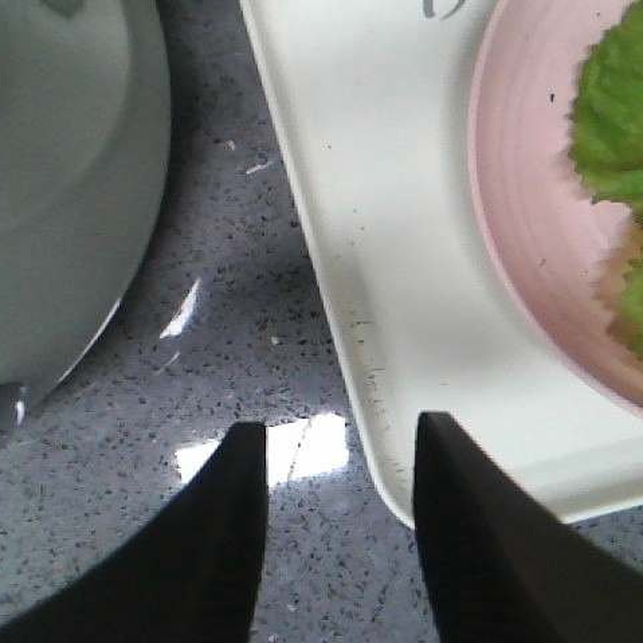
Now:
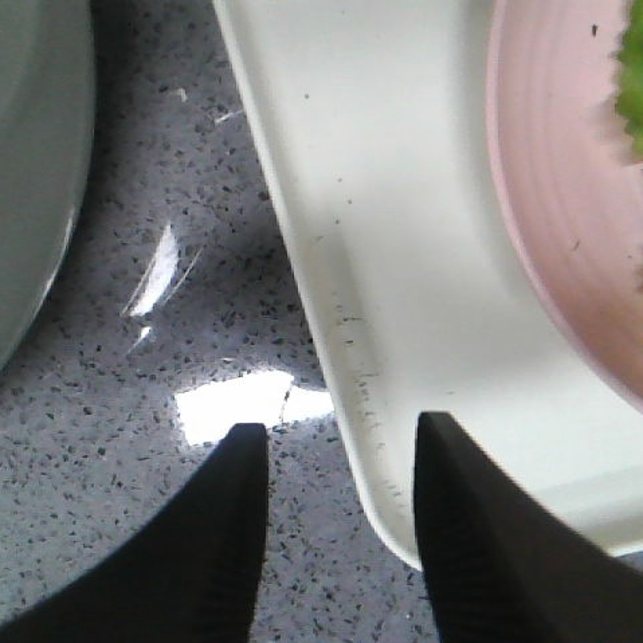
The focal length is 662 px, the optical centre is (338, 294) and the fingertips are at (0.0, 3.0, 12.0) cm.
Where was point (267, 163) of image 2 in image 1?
[298, 196]
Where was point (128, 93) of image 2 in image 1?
[188, 144]
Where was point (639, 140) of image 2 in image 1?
[586, 177]
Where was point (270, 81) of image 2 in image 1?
[301, 134]
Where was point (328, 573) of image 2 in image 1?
[341, 543]
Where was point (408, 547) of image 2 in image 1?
[410, 514]
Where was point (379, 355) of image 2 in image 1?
[386, 352]
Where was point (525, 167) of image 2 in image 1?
[500, 200]
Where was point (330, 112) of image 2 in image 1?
[348, 159]
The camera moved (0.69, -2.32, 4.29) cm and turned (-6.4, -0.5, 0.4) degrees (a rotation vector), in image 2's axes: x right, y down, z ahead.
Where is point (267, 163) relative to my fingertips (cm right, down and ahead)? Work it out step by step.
Match in image 1: (298, 196)
Lens distortion: small
Corrected for the turn = (298, 196) rotated by (6.4, 0.5, -0.4) degrees = (302, 119)
Shift in y = 119 - 163 = -44 px
Pixels from centre = 119 - 294 = -175 px
Depth = (focal length * move down - pixels from centre * move ahead) / shift = (662 * (-2.32) - (-175) * 4.29) / (-44) = (-1535.84 - (-750.75)) / (-44) = -785.09 / (-44) = 17.8 cm
Right of the camera = (x - centre x) * depth / focal length = (267 - 338) * 17.8 / 662 = -1.9 cm
Down from the camera = (y - centre y) * depth / focal length = (163 - 294) * 17.8 / 662 = -3.5 cm
Offset = (right, down, depth) - fingertips = (-1.9, -3.5, 17.8) - (0.0, 3.0, 12.0) = (-1.9, -6.5, 5.8) cm
Between the fingers? no
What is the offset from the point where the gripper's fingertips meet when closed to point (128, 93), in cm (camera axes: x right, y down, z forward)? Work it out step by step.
Match in image 1: (188, 144)
Lens distortion: small
Corrected for the turn = (188, 144) rotated by (6.4, 0.5, -0.4) degrees = (188, 65)
Shift in x = 188 - 128 = 60 px
Pixels from centre = 188 - 338 = -150 px
Depth = (focal length * move right - pixels from centre * move ahead) / shift = (662 * 0.69 - (-150) * 4.29) / 60 = (456.78 - (-643.5)) / 60 = 1100.28 / 60 = 18.3 cm
Right of the camera = (x - centre x) * depth / focal length = (128 - 338) * 18.3 / 662 = -5.8 cm
Down from the camera = (y - centre y) * depth / focal length = (93 - 294) * 18.3 / 662 = -5.6 cm
Offset = (right, down, depth) - fingertips = (-5.8, -5.6, 18.3) - (0.0, 3.0, 12.0) = (-5.8, -8.6, 6.3) cm
Between the fingers? no
